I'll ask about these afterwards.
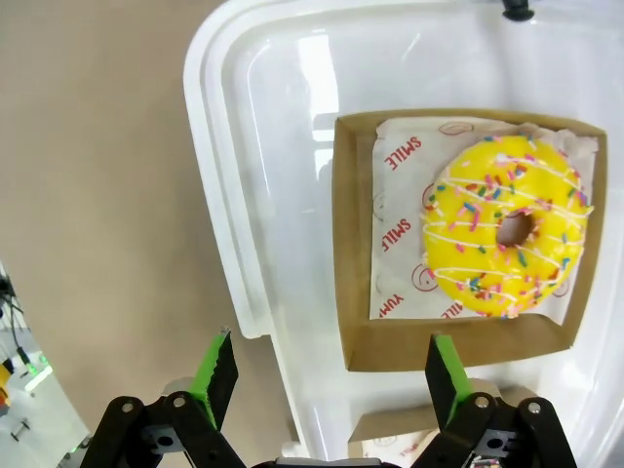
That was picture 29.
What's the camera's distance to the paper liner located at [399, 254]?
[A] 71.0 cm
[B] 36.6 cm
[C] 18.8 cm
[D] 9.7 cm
C
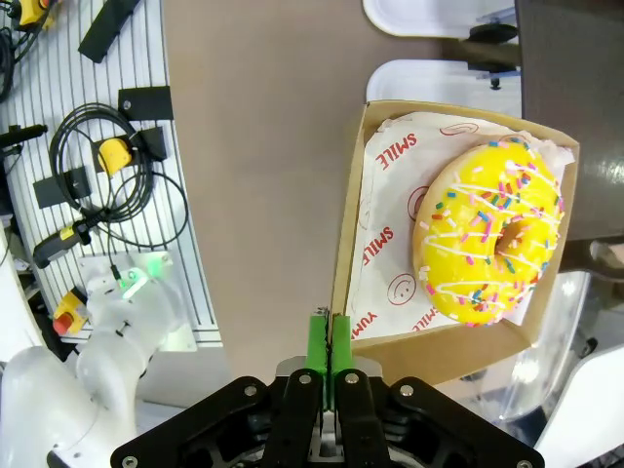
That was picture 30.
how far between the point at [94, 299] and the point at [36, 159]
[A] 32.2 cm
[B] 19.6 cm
A
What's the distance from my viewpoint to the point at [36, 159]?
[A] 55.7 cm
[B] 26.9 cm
A
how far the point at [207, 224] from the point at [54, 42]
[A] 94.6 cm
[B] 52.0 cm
B
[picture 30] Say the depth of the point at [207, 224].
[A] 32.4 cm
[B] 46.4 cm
B
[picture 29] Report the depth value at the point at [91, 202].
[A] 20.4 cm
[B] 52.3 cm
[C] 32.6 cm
A
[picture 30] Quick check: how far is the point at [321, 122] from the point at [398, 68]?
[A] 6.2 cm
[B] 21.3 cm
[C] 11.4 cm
C
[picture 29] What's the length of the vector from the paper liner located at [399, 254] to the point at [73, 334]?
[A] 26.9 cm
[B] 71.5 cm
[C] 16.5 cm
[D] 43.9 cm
A
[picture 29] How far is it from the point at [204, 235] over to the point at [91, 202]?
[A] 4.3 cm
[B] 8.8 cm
B
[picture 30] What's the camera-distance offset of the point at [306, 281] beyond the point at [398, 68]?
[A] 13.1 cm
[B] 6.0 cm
A
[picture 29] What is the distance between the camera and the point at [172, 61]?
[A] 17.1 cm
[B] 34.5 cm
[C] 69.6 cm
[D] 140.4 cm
A
